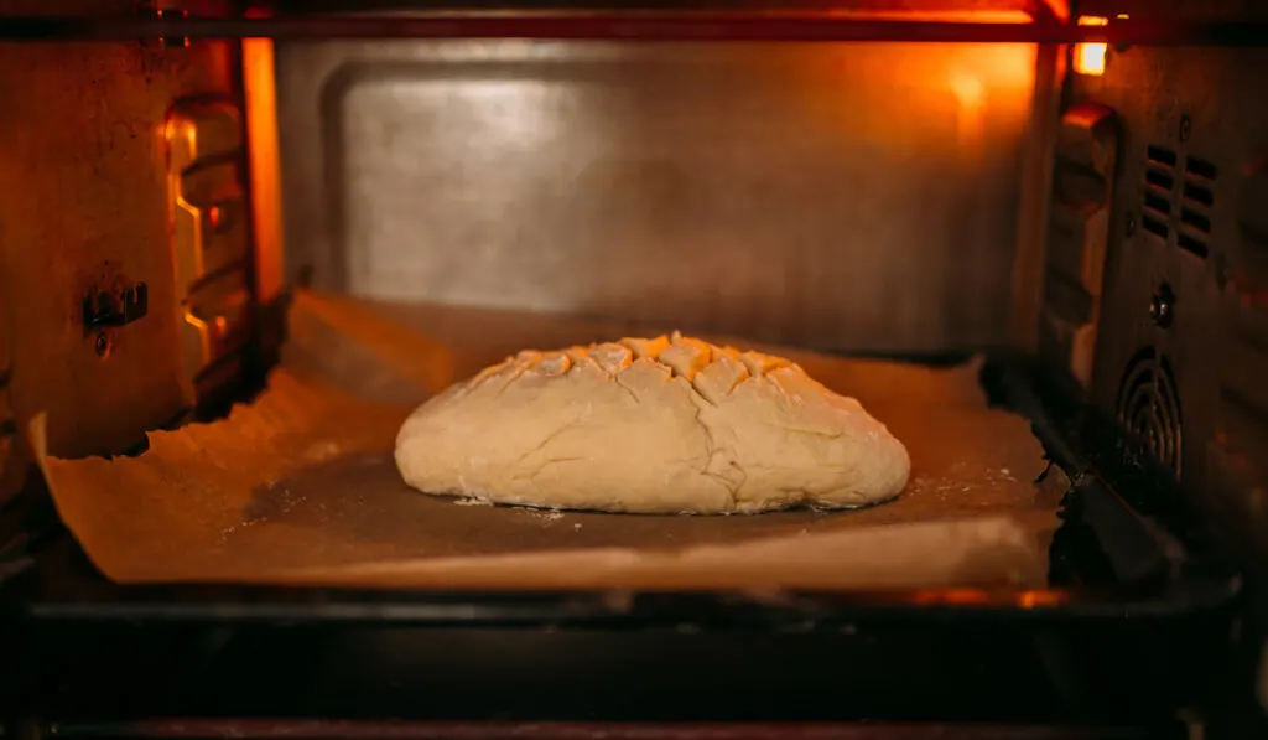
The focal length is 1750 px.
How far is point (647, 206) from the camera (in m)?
0.813
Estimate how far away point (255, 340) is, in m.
0.813
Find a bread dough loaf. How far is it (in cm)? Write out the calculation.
Location: (650, 433)
Endpoints: (404, 425), (902, 444)
Size in pixels = √((902 − 404)² + (444 − 425)²) = 498 px
Real size ≈ 19.6 cm
Distance from the camera = focal length × real size ÷ size in pixels = 1750 × 19.6 ÷ 498 = 68.9 cm
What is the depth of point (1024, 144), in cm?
79.8
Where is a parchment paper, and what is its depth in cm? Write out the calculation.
Location: (404, 537)
Endpoints: (46, 469), (1058, 491)
Size in pixels = √((1058 − 46)² + (491 − 469)²) = 1012 px
Real size ≈ 38.6 cm
Distance from the camera = focal length × real size ÷ size in pixels = 1750 × 38.6 ÷ 1012 = 66.7 cm
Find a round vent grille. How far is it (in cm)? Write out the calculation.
Location: (1152, 408)
Endpoints: (1138, 355), (1176, 475)
Size in pixels = √((1176 − 1138)² + (475 − 355)²) = 126 px
Real size ≈ 4.8 cm
Distance from the camera = focal length × real size ÷ size in pixels = 1750 × 4.8 ÷ 126 = 66.7 cm
